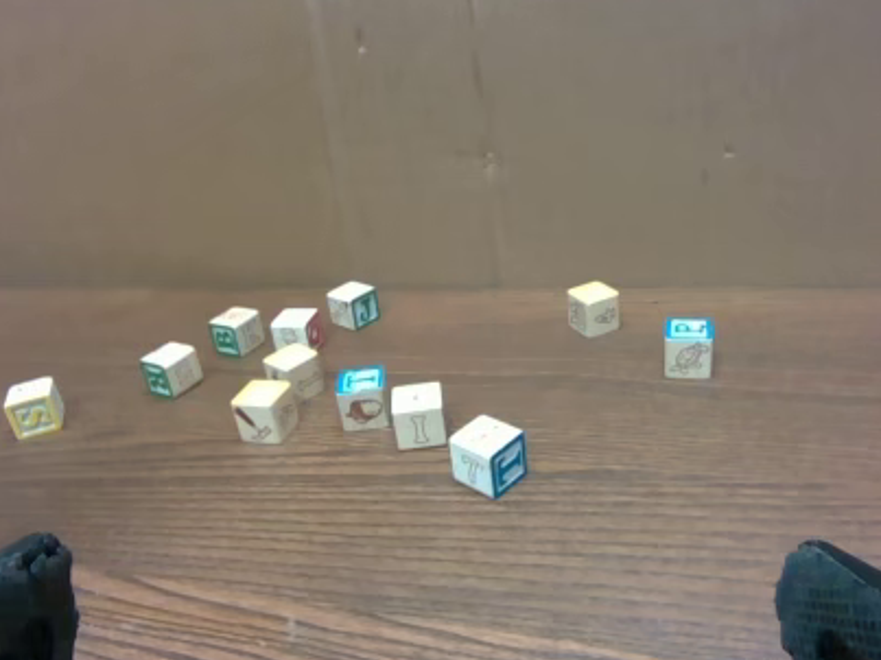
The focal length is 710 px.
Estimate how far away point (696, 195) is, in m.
0.571
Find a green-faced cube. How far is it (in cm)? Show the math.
Location: (237, 328)
Edge pixels: (212, 340), (262, 323)
Apparent span = √((262 − 212)² + (340 − 323)²) = 53 px
Real span ≈ 4.3 cm
Depth = focal length × real span ÷ apparent span = 710 × 4.3 ÷ 53 = 57.6 cm
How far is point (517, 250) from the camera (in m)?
0.636
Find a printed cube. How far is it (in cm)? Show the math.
Location: (488, 440)
Edge pixels: (488, 416), (488, 495)
Apparent span = 495 − 416 = 79 px
Real span ≈ 4.4 cm
Depth = focal length × real span ÷ apparent span = 710 × 4.4 ÷ 79 = 39.5 cm
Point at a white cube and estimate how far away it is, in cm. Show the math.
Location: (416, 401)
Edge pixels: (414, 386), (422, 447)
Apparent span = √((422 − 414)² + (447 − 386)²) = 62 px
Real span ≈ 3.8 cm
Depth = focal length × real span ÷ apparent span = 710 × 3.8 ÷ 62 = 43.5 cm
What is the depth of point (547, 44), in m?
0.552
